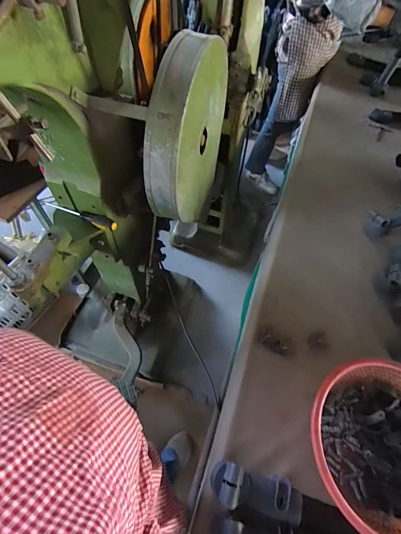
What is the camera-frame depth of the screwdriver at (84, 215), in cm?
78.1
